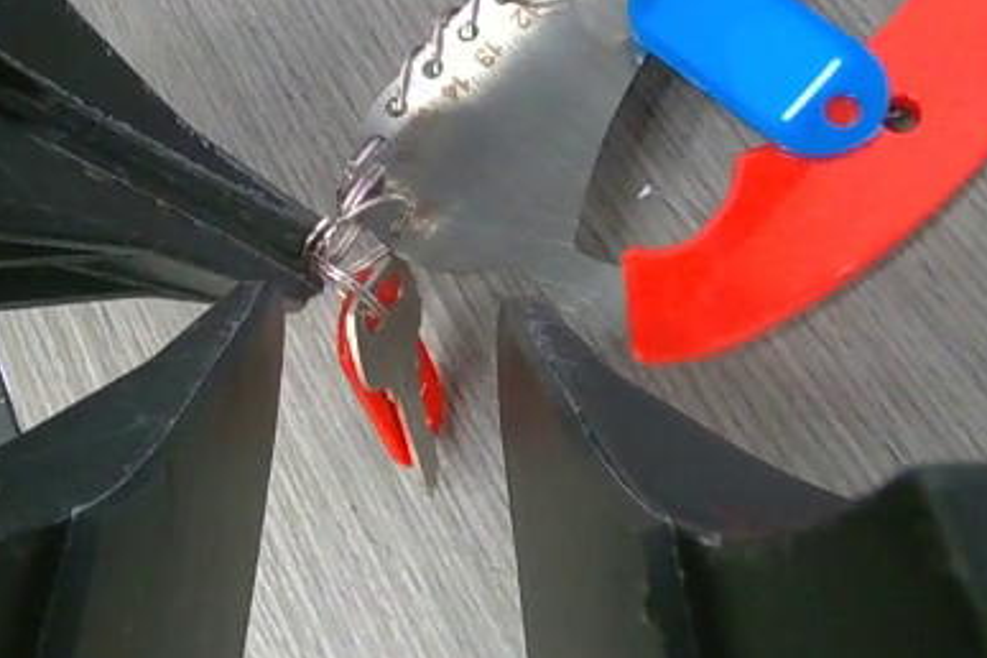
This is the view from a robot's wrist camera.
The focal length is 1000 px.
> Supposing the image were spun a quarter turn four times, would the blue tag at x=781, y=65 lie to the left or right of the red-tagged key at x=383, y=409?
Right
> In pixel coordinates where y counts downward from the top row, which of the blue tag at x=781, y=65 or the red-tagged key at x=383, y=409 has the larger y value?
The red-tagged key
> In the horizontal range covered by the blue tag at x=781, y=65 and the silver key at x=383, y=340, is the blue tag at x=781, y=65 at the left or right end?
Right
